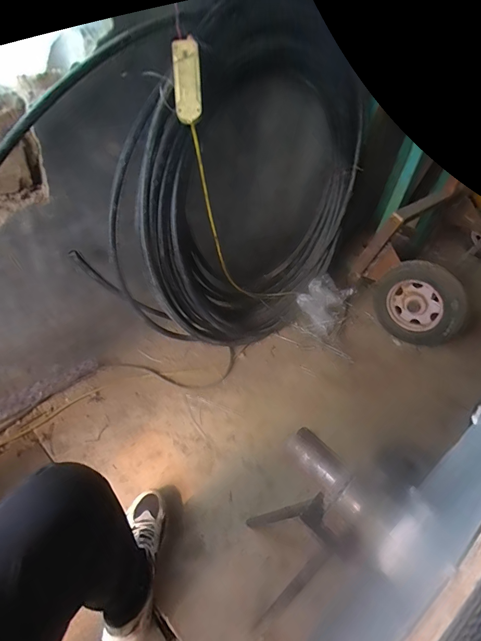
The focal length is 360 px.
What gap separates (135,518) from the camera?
775 mm

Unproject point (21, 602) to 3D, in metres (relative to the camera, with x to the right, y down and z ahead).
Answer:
(-0.235, 0.303, 0.388)

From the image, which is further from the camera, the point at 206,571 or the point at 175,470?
the point at 175,470

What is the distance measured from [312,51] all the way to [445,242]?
4.522ft

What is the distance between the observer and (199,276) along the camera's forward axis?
1.077 meters

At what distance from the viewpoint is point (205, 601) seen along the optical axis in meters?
0.732

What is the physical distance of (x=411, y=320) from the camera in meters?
1.395

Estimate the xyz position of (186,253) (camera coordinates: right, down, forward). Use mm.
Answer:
(-150, -188, 1010)

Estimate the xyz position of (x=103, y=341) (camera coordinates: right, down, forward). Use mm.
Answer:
(-400, 62, 1055)

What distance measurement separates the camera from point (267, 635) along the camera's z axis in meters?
0.692

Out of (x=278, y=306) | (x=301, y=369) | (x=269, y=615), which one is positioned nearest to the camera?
(x=269, y=615)

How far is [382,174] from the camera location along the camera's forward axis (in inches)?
68.78

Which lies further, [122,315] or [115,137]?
[122,315]

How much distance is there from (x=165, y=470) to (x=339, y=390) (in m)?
0.601

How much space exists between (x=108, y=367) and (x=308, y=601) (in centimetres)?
78.1

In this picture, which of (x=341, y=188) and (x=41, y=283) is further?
(x=341, y=188)

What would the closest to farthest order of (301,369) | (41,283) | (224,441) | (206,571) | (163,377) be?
1. (206,571)
2. (41,283)
3. (224,441)
4. (163,377)
5. (301,369)

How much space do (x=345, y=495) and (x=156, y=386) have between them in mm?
712

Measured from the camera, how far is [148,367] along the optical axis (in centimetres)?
113.3

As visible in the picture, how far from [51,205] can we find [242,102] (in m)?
0.579

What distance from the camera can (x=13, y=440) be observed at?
35.17 inches

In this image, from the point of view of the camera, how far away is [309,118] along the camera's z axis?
4.095 feet

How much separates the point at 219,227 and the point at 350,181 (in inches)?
22.71
